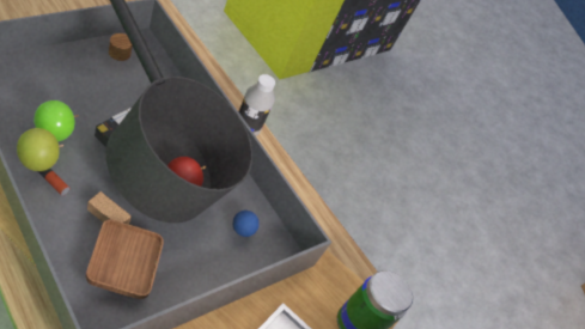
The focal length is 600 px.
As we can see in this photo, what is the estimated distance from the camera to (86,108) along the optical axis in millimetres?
1026

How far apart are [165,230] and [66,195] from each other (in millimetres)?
165

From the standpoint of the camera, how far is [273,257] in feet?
3.17

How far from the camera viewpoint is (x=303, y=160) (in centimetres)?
226.4

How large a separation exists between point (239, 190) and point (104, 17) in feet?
1.42

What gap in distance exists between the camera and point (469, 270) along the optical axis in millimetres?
2201

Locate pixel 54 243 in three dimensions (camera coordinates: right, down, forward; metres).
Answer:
(-0.348, 0.116, 0.847)

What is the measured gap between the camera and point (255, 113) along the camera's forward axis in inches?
42.24

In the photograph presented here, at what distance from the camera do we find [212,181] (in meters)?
1.01

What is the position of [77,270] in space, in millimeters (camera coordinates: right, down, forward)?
(-308, 154, 834)

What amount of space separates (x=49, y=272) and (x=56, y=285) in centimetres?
2.6

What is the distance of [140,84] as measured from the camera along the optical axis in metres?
1.11

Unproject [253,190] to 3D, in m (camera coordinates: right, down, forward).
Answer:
(-0.068, 0.045, 1.038)

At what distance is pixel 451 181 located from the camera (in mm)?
2462

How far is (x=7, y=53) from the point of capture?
1.04 meters
